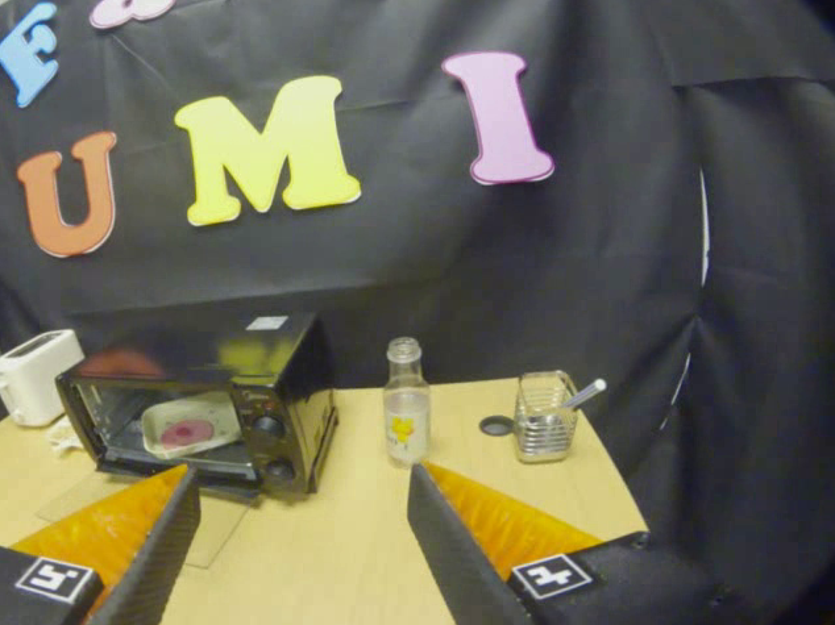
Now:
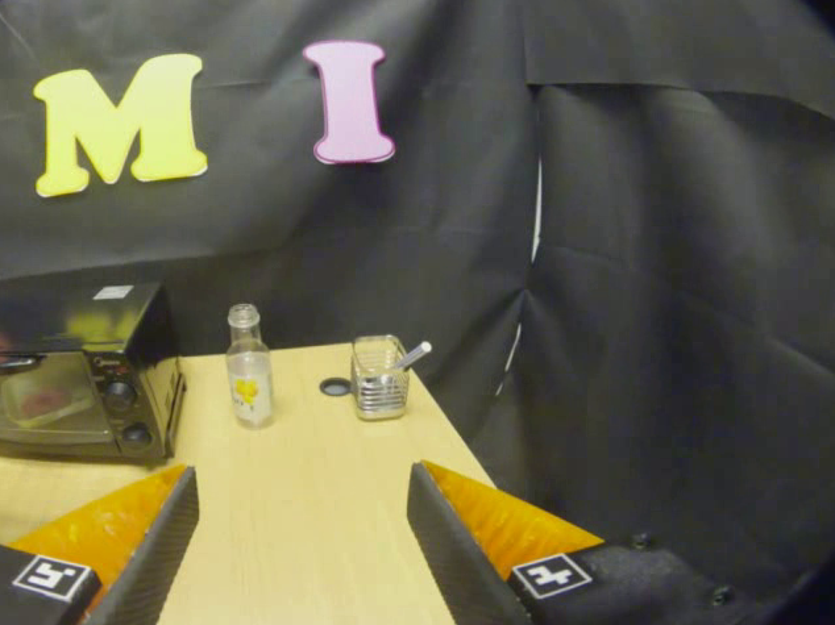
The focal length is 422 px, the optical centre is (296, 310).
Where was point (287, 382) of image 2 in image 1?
[446, 420]
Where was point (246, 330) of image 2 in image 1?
[406, 366]
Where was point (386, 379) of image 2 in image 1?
[551, 419]
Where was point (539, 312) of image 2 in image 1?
[709, 340]
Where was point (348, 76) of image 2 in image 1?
[494, 90]
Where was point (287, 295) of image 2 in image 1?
[451, 327]
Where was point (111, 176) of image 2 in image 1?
[263, 205]
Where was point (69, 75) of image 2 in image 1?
[208, 102]
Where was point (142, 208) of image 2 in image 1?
[297, 236]
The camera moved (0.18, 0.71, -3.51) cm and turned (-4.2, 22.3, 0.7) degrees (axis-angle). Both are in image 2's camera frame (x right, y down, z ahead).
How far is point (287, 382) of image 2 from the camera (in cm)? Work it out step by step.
Match in image 1: (446, 420)
Lens distortion: too large to triangulate
Depth ≈ 66.8 cm
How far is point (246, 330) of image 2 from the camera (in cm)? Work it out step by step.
Match in image 1: (406, 366)
Lens distortion: too large to triangulate
Depth ≈ 50.9 cm
